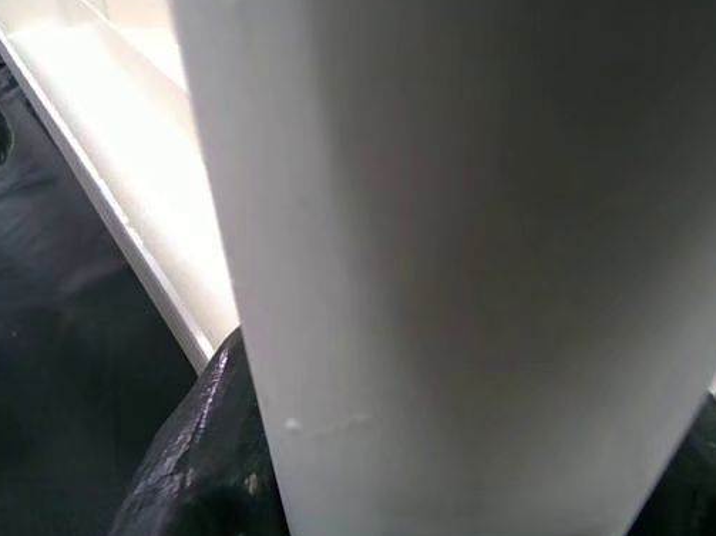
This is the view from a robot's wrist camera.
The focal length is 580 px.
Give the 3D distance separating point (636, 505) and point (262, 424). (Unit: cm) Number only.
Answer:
4.1
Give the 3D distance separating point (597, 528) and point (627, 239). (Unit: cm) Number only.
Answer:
3.1
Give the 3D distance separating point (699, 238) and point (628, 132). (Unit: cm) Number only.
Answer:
1.3
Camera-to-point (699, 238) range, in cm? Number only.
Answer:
4.9
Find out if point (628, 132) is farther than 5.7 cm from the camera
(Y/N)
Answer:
N
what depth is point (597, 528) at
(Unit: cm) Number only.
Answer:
5.8
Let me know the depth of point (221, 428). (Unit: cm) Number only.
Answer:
6.2
